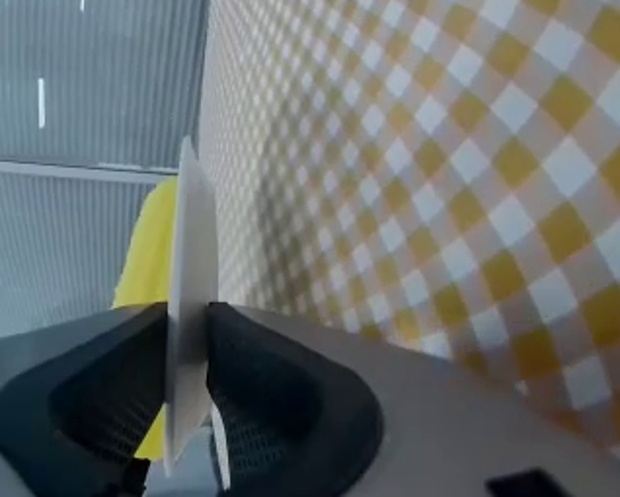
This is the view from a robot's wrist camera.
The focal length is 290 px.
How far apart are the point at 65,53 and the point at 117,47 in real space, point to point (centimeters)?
12.7
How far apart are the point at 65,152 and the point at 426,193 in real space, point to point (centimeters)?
77.1
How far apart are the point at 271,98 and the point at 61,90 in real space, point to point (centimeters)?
59.6
